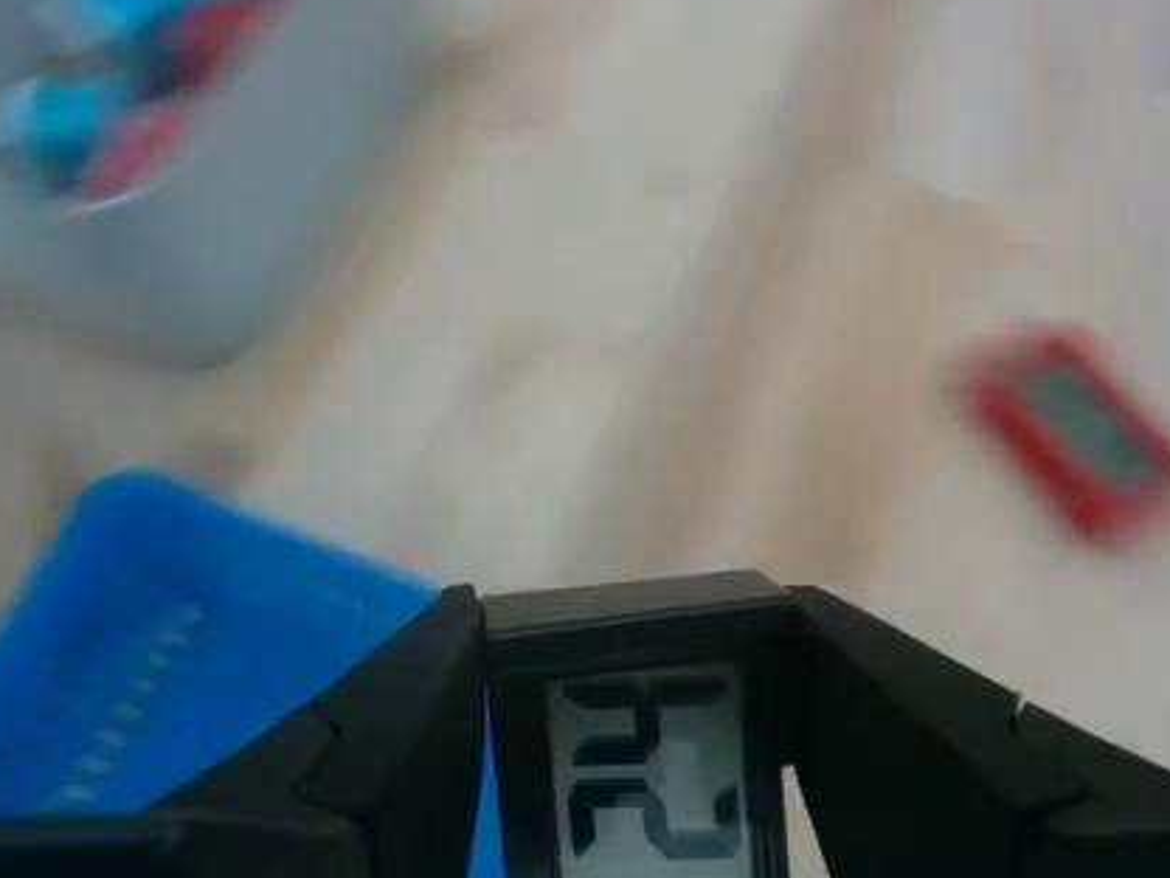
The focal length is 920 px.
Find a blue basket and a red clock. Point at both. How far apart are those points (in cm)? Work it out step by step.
Blue basket: at (195, 614), depth ~ 24.7 cm
Red clock: at (1112, 471), depth ~ 25.6 cm
Difference in the image plane ~ 25.8 cm
Depth difference = 25.6 - 24.7 = 0.9 cm
Total distance = sqrt(difference in the image plane**2 + depth difference**2) = sqrt(25.8**2 + 0.9**2) = 25.8 cm
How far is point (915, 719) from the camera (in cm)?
7.3
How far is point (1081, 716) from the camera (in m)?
0.239
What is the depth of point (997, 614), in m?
0.251
